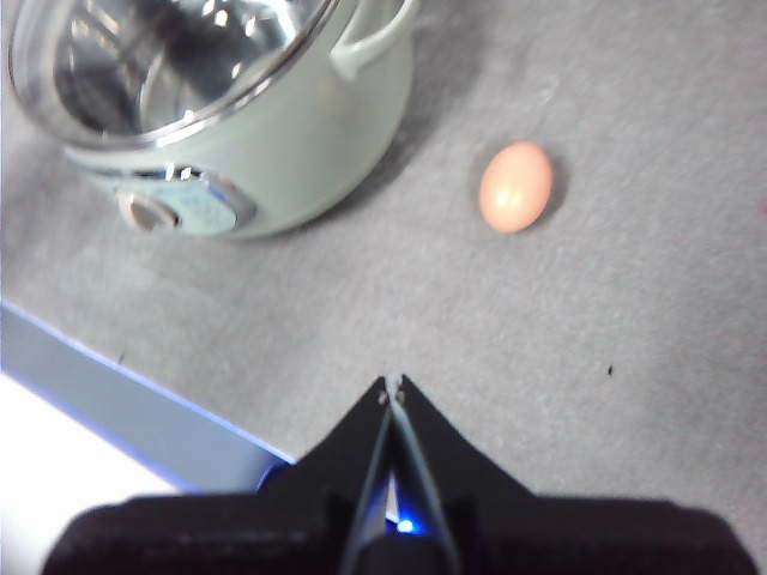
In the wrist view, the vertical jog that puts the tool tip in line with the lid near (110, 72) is 7 cm up.
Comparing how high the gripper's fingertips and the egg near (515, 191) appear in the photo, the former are lower.
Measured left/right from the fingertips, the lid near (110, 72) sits 20 cm to the left.
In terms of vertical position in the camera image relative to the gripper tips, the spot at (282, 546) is further down.
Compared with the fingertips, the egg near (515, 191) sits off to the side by 8 cm to the right.
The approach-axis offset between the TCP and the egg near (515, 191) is 22 cm.
